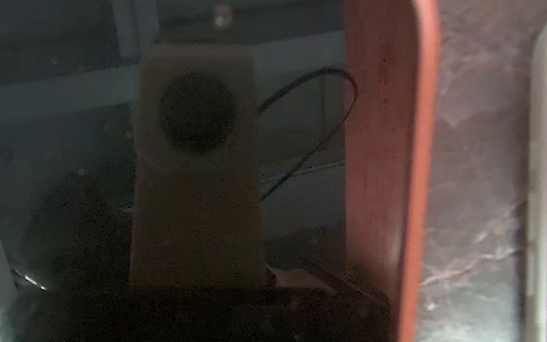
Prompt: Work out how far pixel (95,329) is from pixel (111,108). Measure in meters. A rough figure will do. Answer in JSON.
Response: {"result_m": 0.03}

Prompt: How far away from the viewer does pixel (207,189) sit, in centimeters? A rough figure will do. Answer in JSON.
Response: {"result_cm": 7}

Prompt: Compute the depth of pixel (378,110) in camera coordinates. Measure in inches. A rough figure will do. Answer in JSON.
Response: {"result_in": 3}

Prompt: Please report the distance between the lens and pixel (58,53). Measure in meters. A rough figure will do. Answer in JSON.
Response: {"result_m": 0.07}

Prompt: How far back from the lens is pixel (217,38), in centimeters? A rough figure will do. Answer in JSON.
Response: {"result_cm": 7}

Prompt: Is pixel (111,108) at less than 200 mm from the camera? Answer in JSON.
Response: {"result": true}

